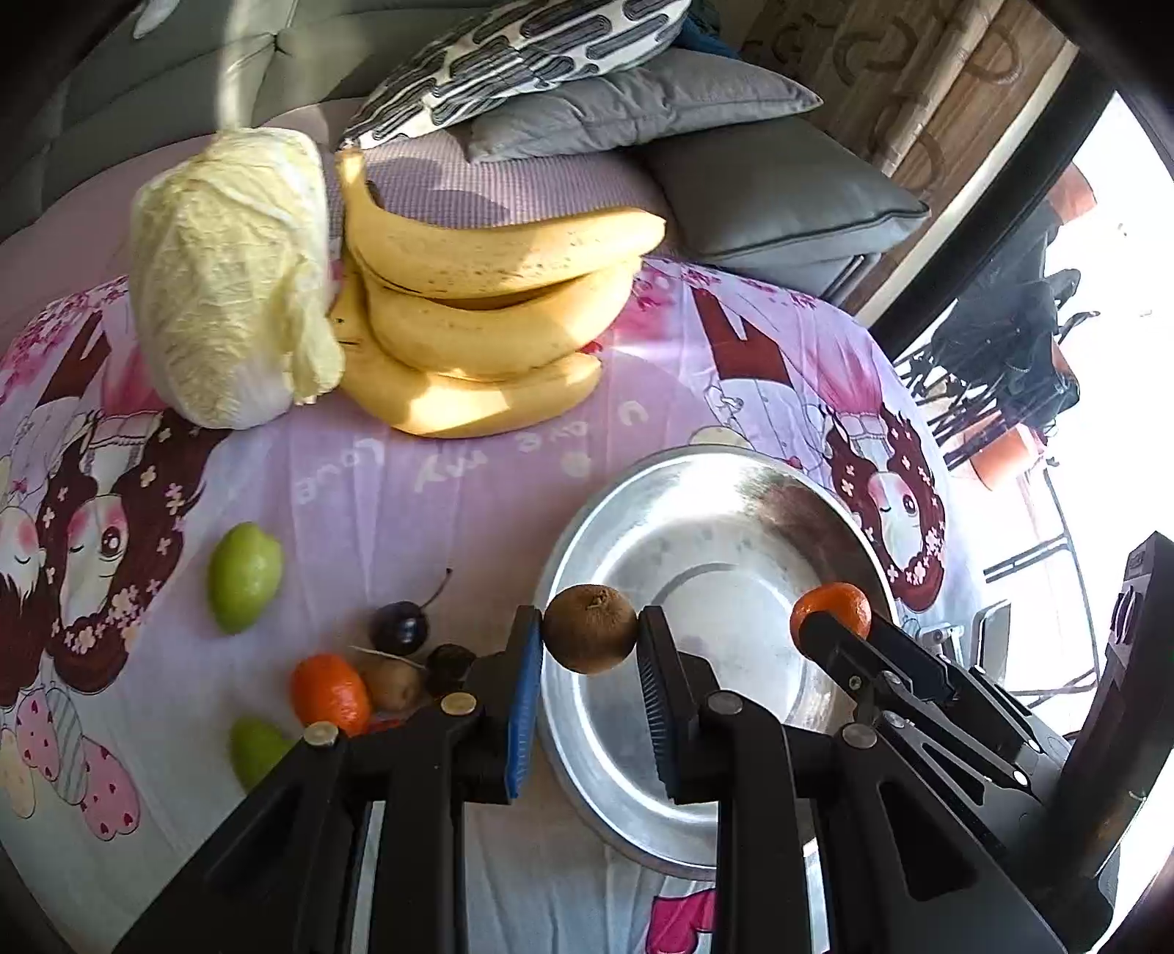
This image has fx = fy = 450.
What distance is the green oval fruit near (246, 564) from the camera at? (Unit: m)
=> Somewhere near 0.161 m.
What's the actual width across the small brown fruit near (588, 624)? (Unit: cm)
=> 2.5 cm or so.
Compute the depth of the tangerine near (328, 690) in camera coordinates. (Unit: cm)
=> It's roughly 15.0 cm from the lens.
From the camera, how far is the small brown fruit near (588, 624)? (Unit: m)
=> 0.112 m from the camera.
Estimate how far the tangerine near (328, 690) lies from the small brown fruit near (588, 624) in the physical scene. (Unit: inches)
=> About 4.8 in apart.
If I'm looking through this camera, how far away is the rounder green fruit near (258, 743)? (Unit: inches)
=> I'd say 5.3 in.
